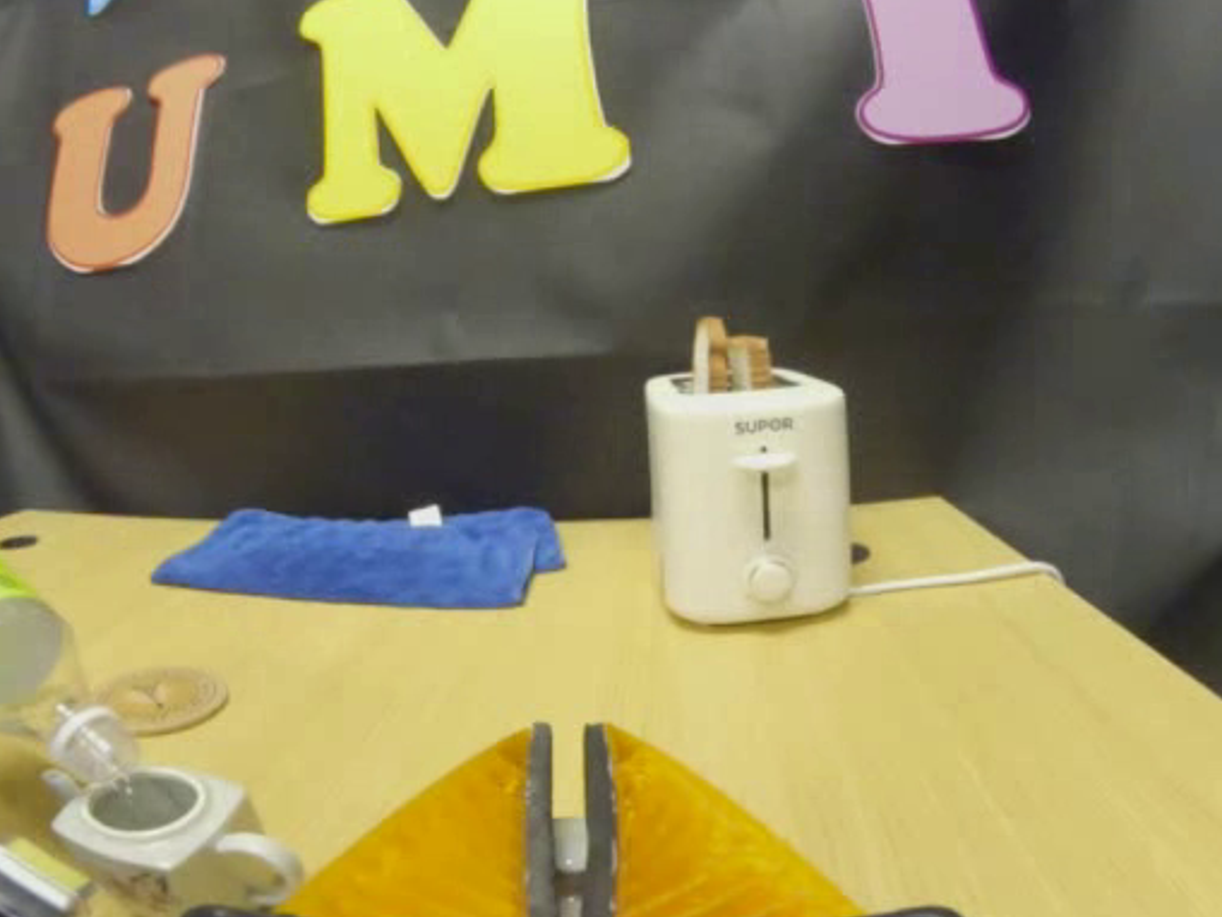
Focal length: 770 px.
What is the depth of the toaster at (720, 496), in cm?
48.4
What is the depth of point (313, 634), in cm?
48.7
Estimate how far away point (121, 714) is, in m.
0.34
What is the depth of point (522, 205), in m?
0.71
